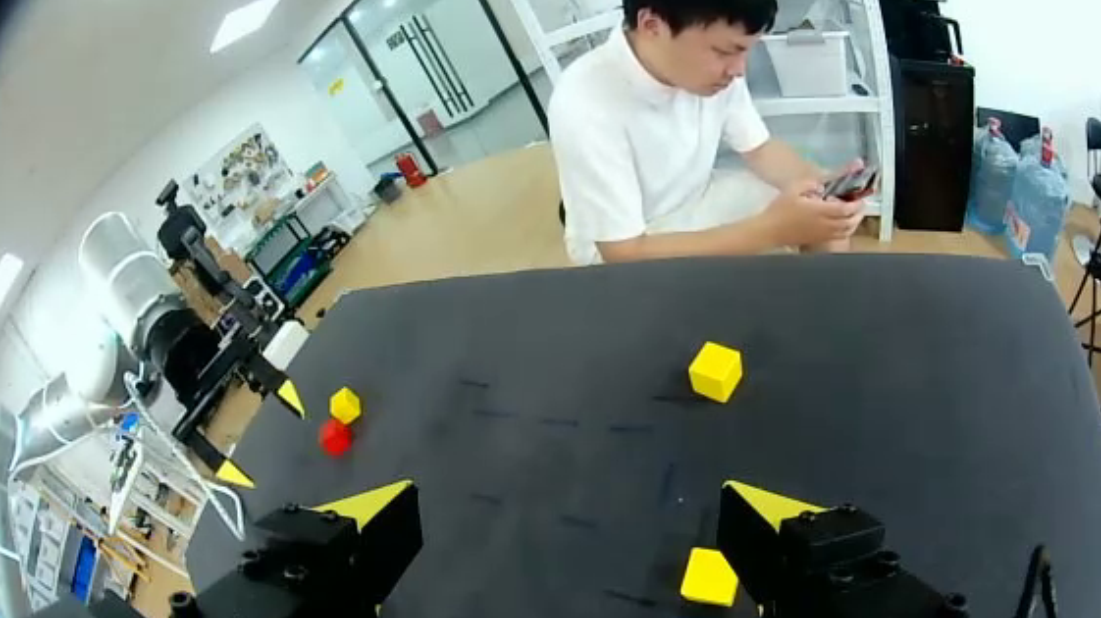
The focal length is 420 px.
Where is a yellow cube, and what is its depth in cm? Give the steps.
Pixel: (717, 365)
Edge pixels: (706, 395), (725, 347)
Apparent size = √((725 - 706)² + (395 - 347)²) = 52 px
Real size ≈ 3.9 cm
Distance = focal length × real size / apparent size = 420 × 3.9 / 52 = 31.5 cm
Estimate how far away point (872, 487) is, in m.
0.214
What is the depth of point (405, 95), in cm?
353.6
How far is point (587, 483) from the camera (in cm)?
30.4
